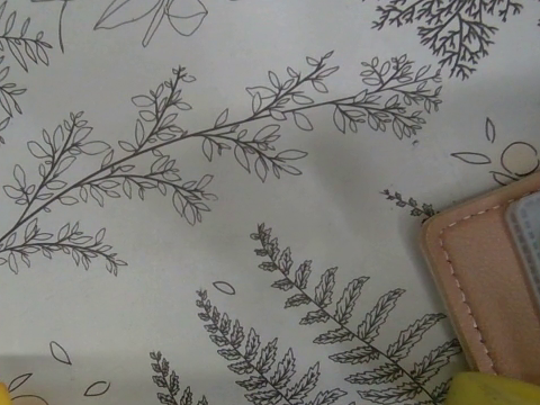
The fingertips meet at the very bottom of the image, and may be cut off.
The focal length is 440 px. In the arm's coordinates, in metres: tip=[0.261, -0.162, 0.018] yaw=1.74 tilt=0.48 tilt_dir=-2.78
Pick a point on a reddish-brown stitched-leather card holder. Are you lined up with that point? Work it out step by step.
Reddish-brown stitched-leather card holder: at (468, 246)
Spot straight below the gripper: (231, 390)
Error right in the picture ≈ 0.050 m
Error up in the picture ≈ 0.032 m
Picture right, in the arm's axes = (cos(yaw), sin(yaw)) = (cos(1.74), sin(1.74)) = (-0.168, 0.986)
Picture up, in the arm's axes = (-sin(yaw), cos(yaw)) = (-0.986, -0.168)
Move = error right · picture right + error up · picture up = 0.050 · (-0.168, 0.986) + 0.032 · (-0.986, -0.168) = (-0.040, 0.044) m
Target = tip + move = (0.261, -0.162) + (-0.040, 0.044) = (0.221, -0.118) m
Length of the move = √((-0.040)² + 0.044²) = 0.059 m
Lined up (within 0.02 m)? 0.059 ≥ 0.02, so no
